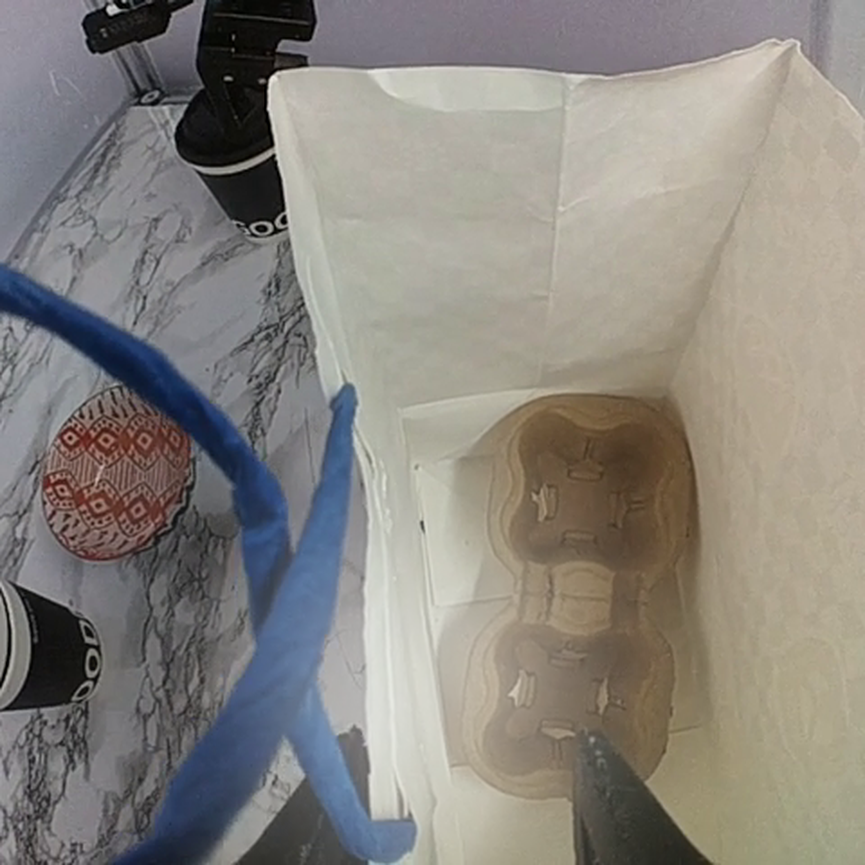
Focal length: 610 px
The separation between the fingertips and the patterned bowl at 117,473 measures 0.381 meters.
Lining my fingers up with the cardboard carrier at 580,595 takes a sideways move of 0.052 meters right.
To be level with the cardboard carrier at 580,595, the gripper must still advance 0.156 meters.
